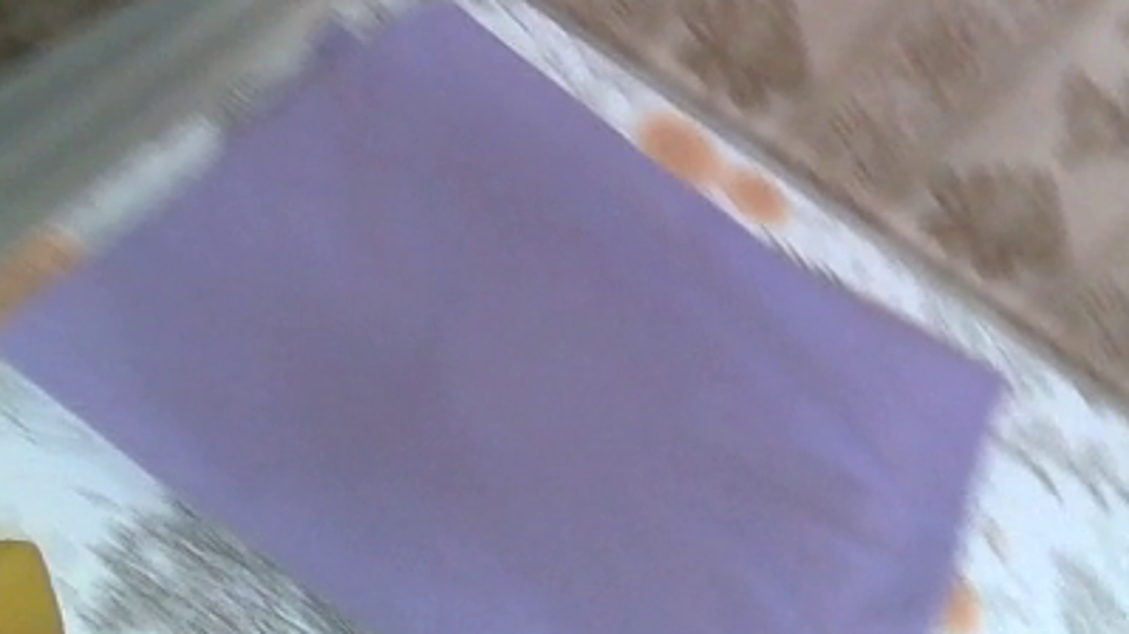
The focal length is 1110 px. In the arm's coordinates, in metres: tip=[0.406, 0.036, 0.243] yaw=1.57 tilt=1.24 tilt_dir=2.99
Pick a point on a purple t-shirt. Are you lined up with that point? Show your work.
Purple t-shirt: pixel (516, 406)
Spot straight below the gripper: below the picture
Gap right in the picture ≈ 0.064 m
Gap up in the picture ≈ 0.147 m
Picture right, in the arm's axes = (cos(yaw), sin(yaw)) = (cos(1.57), sin(1.57)) = (0.001, 1.000)
Picture up, in the arm's axes = (-sin(yaw), cos(yaw)) = (-1.000, 0.001)
Move = gap right · picture right + gap up · picture up = 0.064 · (0.001, 1.000) + 0.147 · (-1.000, 0.001) = (-0.147, 0.064) m
New position = tip + move = (0.406, 0.036) + (-0.147, 0.064) = (0.259, 0.100) m
Length of the move = √((-0.147)² + 0.064²) = 0.160 m
Lined up (within 0.02 m)? 0.160 ≥ 0.02, so no
